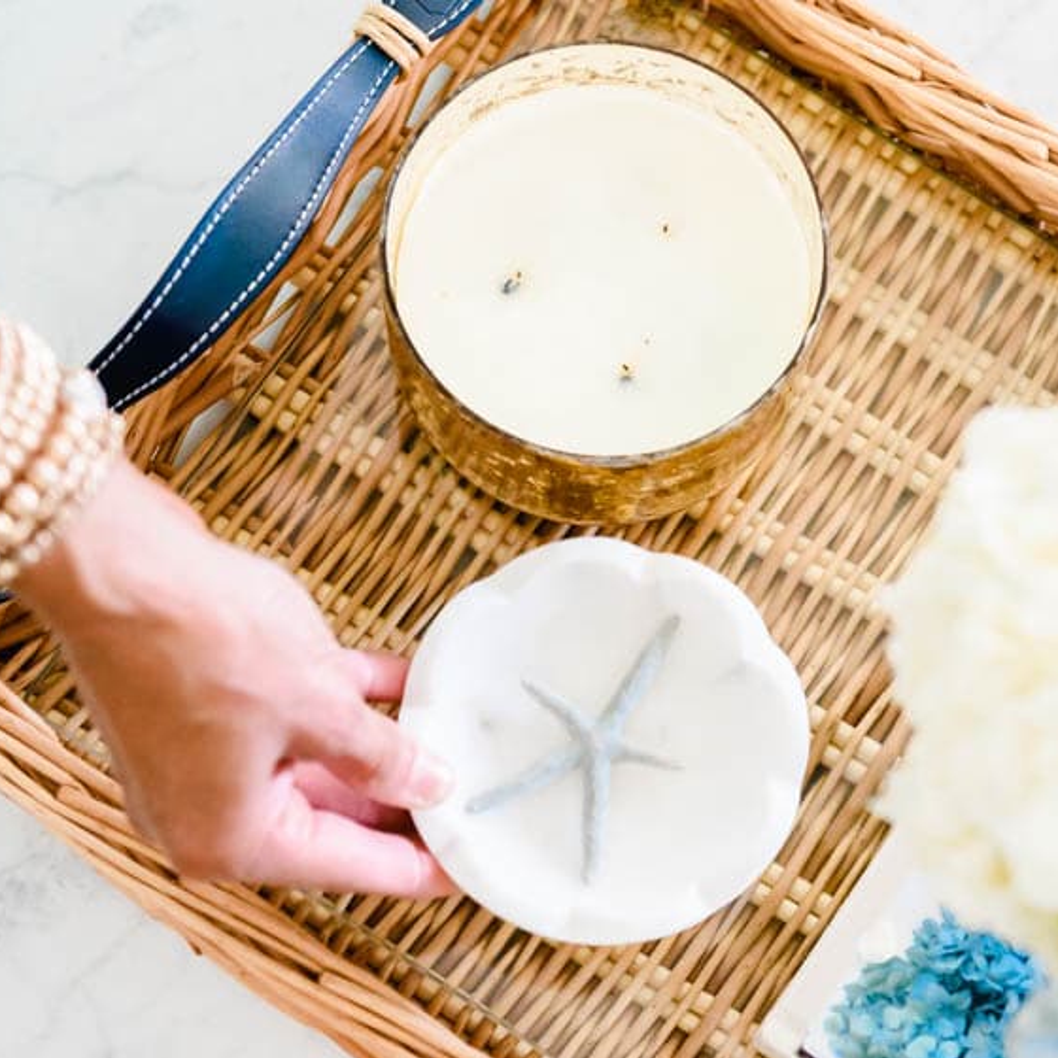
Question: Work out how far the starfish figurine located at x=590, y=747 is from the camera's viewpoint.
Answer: 75.1 cm from the camera.

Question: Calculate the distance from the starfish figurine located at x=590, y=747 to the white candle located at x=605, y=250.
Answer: My estimate is 14.8 cm.

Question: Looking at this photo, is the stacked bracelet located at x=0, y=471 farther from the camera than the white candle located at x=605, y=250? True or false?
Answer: False

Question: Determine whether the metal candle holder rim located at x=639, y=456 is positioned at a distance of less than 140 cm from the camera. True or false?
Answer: True

